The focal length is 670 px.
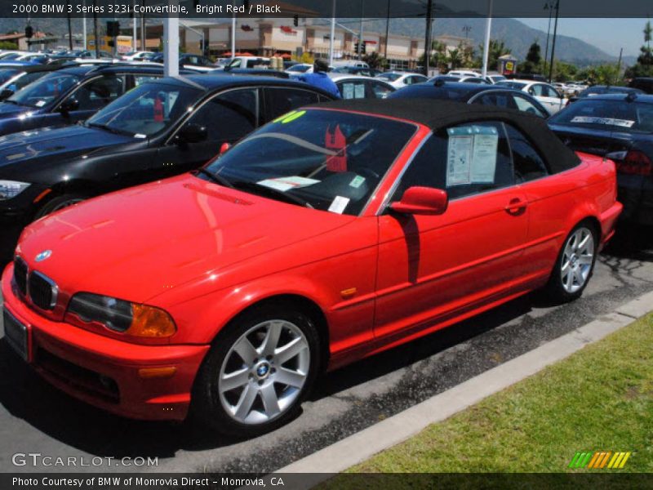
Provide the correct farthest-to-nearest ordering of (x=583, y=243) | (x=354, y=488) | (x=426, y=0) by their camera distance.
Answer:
(x=426, y=0) > (x=583, y=243) > (x=354, y=488)

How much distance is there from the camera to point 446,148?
4.21 metres

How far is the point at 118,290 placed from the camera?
9.96ft

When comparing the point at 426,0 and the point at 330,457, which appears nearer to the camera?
the point at 330,457

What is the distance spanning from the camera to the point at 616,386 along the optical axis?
3771 mm

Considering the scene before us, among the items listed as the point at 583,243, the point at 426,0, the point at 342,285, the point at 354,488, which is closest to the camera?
the point at 354,488

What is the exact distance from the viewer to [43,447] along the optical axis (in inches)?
127

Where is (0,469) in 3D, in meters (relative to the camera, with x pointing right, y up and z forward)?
(-1.47, -1.01, 3.04)

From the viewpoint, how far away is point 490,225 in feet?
14.0

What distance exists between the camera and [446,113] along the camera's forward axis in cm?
435

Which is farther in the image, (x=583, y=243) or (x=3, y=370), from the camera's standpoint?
(x=583, y=243)

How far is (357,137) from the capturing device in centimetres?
418

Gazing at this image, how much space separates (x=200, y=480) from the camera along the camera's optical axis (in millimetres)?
3027

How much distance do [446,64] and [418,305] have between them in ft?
262

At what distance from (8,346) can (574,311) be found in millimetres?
4083

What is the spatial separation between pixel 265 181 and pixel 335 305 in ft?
3.29

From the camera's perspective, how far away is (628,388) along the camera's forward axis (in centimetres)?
377

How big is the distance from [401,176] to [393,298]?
27.6 inches

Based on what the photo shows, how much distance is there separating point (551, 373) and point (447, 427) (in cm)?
93

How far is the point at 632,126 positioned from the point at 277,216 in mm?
5105

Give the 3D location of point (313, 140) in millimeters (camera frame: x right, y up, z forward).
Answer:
(-82, 671, 4348)

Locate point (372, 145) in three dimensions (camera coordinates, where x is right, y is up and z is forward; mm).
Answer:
(280, 602, 4098)

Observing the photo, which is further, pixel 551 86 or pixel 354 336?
pixel 551 86
